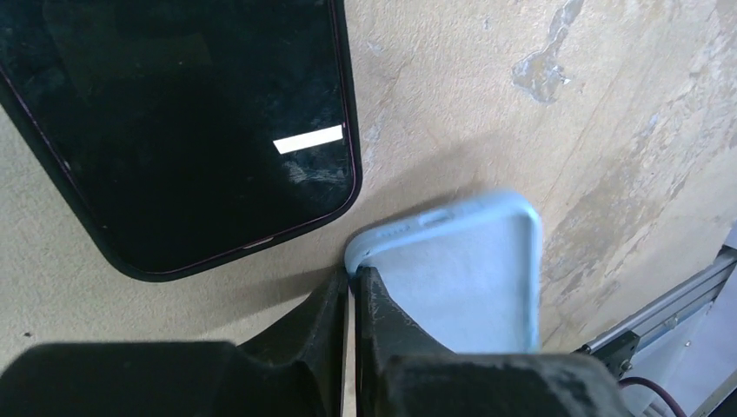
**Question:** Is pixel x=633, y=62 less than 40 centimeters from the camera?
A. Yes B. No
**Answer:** A

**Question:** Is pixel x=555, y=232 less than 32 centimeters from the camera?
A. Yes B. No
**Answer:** A

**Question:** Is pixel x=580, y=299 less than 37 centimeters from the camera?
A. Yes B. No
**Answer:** A

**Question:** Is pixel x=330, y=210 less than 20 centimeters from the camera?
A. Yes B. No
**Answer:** A

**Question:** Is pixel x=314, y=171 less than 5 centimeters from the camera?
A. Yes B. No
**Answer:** B

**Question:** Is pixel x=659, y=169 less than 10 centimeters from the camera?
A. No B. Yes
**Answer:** A

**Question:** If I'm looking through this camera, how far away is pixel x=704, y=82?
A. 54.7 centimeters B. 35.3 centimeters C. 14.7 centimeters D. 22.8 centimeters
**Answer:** D

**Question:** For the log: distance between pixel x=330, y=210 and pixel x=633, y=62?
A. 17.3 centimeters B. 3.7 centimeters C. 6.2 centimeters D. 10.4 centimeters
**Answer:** A

